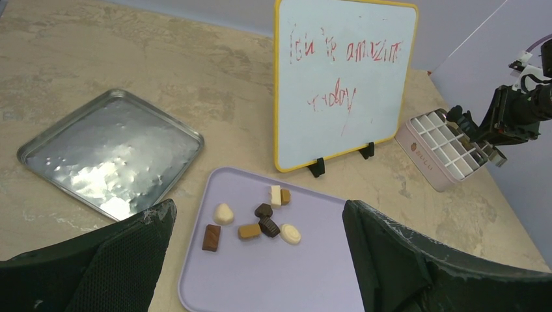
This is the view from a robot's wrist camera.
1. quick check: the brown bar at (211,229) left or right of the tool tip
left
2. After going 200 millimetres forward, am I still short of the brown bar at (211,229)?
no
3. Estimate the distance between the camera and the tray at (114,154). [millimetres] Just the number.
417
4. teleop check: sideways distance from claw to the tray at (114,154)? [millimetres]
left 241
